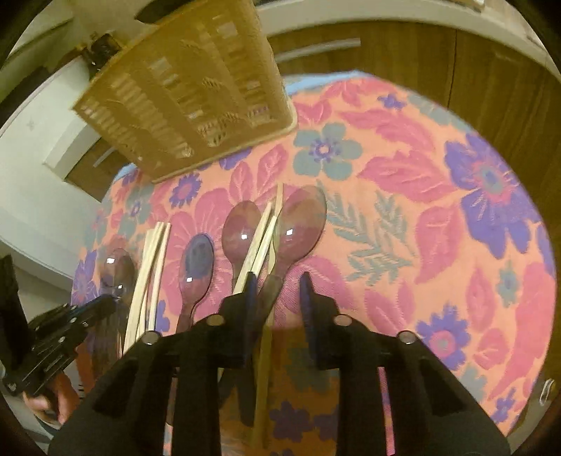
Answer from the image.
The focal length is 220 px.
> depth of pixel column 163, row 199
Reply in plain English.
The z-distance from the camera to pixel column 163, row 199 is 21.0 cm.
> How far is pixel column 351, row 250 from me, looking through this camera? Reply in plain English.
Pixel column 351, row 250 appears at a camera distance of 13.1 cm.
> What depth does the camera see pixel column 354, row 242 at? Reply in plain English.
Relative to the camera, pixel column 354, row 242 sits at a depth of 13.2 cm.
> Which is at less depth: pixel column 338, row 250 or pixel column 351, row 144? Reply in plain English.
Pixel column 338, row 250 and pixel column 351, row 144 differ in depth, and the closer of them is pixel column 338, row 250.
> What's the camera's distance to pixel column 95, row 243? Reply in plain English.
Pixel column 95, row 243 is at a depth of 23.3 cm.
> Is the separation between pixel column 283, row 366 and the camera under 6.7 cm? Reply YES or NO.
NO
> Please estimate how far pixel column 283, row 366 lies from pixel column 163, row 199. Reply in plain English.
The distance from pixel column 283, row 366 to pixel column 163, row 199 is 19.9 cm.
